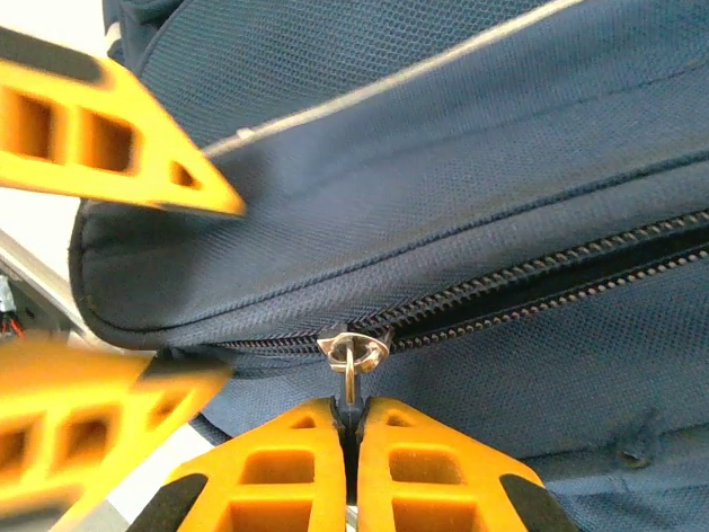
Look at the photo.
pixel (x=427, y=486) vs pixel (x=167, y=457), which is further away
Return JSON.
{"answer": "pixel (x=167, y=457)"}
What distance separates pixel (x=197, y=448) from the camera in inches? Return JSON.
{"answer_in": 12.4}
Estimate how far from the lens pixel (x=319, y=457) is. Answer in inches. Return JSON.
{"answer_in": 2.7}
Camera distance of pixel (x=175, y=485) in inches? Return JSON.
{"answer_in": 2.4}
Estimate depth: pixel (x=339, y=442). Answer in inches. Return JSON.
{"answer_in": 2.9}
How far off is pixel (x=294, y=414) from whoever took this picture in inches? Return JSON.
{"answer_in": 3.3}
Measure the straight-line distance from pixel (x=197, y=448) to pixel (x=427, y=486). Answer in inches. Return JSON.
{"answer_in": 11.7}
